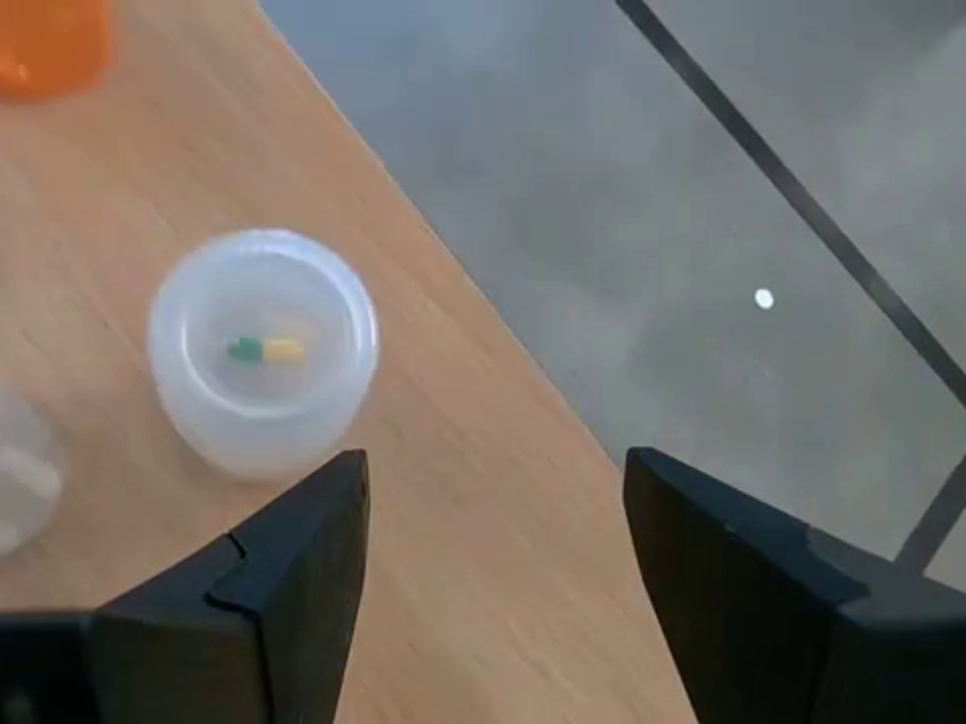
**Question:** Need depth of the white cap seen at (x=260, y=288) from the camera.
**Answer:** I'd estimate 121 mm.

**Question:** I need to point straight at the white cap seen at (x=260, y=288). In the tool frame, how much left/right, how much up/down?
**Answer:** Move the gripper 45 mm left and 26 mm up.

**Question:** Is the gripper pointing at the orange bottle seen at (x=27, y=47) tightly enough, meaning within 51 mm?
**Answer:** no

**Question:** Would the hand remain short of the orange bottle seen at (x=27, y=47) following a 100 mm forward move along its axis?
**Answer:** no

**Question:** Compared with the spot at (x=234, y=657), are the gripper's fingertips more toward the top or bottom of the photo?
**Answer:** The gripper's fingertips are nearer the top of the photo than the spot at (x=234, y=657).

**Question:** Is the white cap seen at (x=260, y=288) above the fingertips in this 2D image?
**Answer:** Yes.

